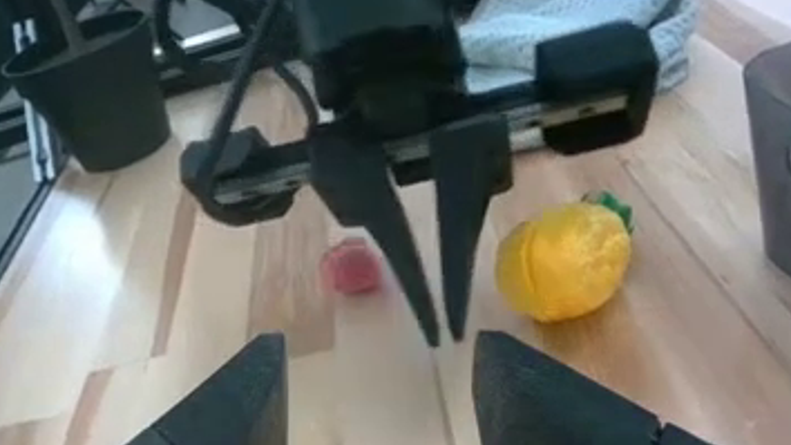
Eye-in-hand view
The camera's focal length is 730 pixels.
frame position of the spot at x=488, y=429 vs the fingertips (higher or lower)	lower
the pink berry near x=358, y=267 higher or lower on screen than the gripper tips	higher
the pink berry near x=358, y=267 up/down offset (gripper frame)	down by 84 millimeters
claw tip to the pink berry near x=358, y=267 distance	247 millimeters
